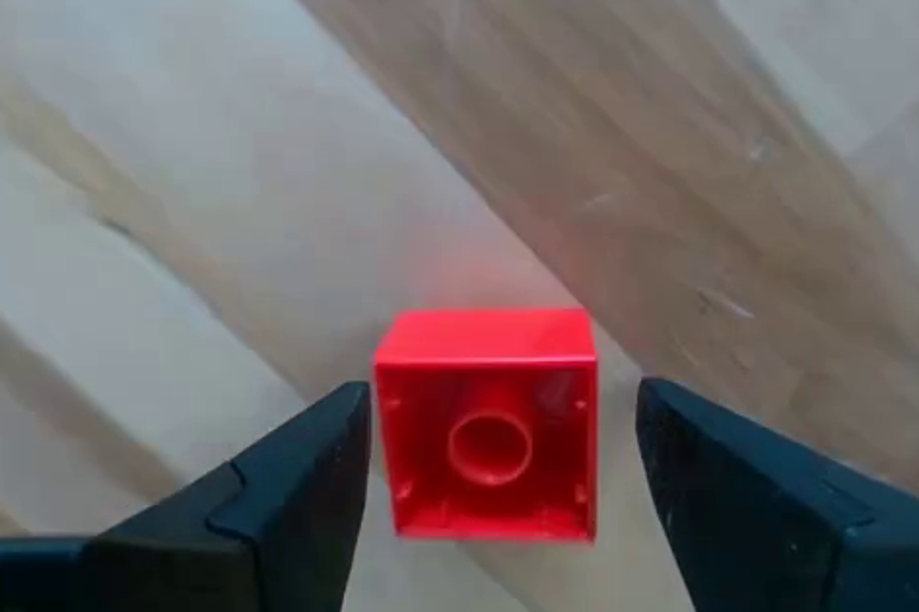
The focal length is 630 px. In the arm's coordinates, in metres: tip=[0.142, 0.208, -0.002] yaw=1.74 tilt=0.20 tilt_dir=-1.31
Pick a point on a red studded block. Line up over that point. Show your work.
Red studded block: at (484, 372)
Going straight down, the gripper lands at: (512, 405)
Gap right in the picture ≈ -0.003 m
Gap up in the picture ≈ 0.012 m
Picture right, in the arm's axes = (cos(yaw), sin(yaw)) = (cos(1.74), sin(1.74)) = (-0.168, 0.986)
Picture up, in the arm's axes = (-sin(yaw), cos(yaw)) = (-0.986, -0.168)
Move = gap right × picture right + gap up × picture up = -0.003 × (-0.168, 0.986) + 0.012 × (-0.986, -0.168) = (-0.011, -0.005) m
New position = tip + move = (0.142, 0.208) + (-0.011, -0.005) = (0.131, 0.203) m
Length of the move = √((-0.011)² + (-0.005)²) = 0.012 m
Lined up to begin with (within 0.02 m)? 0.012 < 0.02, so yes
